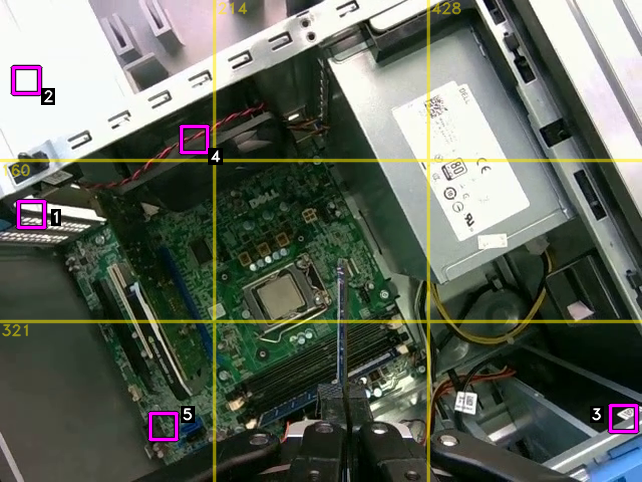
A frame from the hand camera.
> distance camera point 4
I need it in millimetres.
It's about 205 mm away.
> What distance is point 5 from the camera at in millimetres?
Looks like 342 mm.
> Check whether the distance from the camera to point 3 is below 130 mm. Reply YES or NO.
NO.
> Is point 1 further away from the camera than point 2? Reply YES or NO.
NO.
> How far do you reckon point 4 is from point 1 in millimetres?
About 142 mm, straight-line.
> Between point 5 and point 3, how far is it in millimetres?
It comes to 332 mm.
